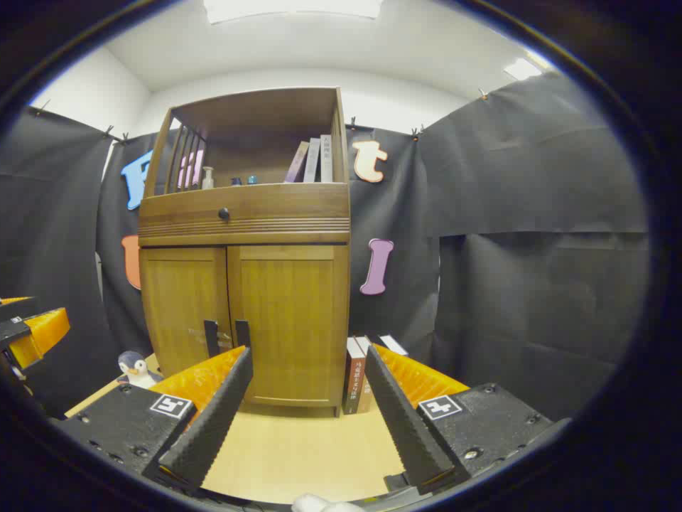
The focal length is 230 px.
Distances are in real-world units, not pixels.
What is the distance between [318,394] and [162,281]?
56.3 cm

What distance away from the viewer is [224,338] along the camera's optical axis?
49.0 centimetres

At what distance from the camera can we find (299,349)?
513 millimetres

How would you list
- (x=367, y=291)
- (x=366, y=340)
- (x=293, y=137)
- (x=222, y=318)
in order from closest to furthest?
1. (x=222, y=318)
2. (x=366, y=340)
3. (x=293, y=137)
4. (x=367, y=291)

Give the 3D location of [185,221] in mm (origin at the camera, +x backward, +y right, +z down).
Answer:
(-462, -381, -102)

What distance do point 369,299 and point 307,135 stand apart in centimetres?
95.5

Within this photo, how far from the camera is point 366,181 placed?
3.757ft

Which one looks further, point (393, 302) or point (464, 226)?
point (393, 302)

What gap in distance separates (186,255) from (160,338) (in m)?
0.304

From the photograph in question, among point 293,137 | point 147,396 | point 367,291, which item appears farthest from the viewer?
point 367,291

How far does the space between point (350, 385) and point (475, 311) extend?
636 millimetres

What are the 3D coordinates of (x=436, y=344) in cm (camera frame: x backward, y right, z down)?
(-110.1, 54.9, 54.5)

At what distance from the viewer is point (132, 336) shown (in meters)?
0.739

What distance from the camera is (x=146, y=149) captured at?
2.517ft

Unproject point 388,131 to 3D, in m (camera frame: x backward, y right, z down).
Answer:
(-1.208, 0.329, -0.874)

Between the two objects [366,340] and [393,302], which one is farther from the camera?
[393,302]

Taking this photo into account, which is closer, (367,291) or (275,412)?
(275,412)

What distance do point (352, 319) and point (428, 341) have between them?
49.7 centimetres

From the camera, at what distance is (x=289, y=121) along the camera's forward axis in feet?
2.482

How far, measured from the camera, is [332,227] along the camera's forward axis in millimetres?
513

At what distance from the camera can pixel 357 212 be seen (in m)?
1.130

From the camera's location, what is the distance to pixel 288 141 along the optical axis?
896 mm

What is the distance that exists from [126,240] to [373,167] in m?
1.381
